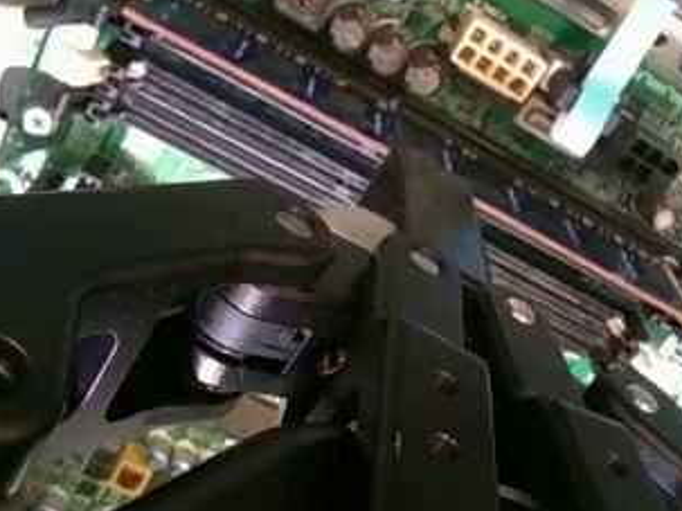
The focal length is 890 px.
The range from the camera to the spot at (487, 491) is 7.9 cm.
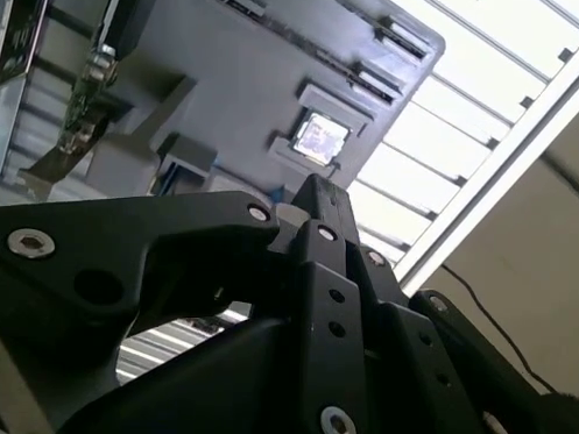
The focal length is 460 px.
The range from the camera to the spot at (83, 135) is 30.6 cm.
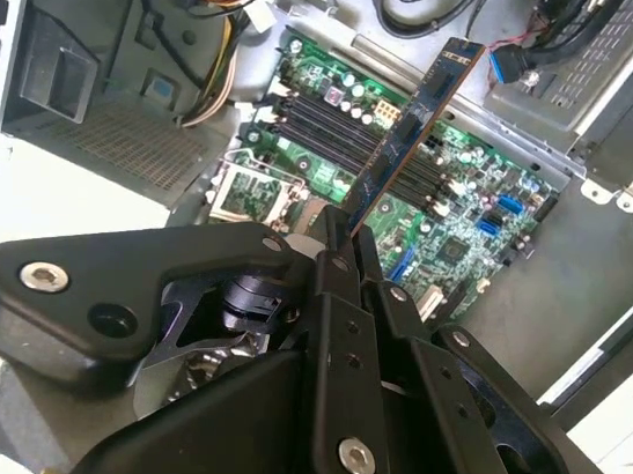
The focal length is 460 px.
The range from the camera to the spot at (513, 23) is 32.5 cm.
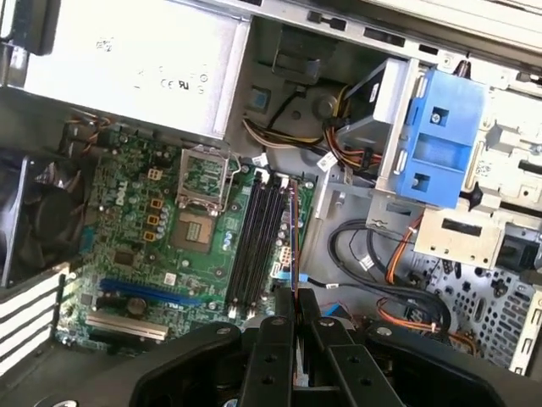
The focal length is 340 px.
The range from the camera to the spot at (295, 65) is 22.0 cm.
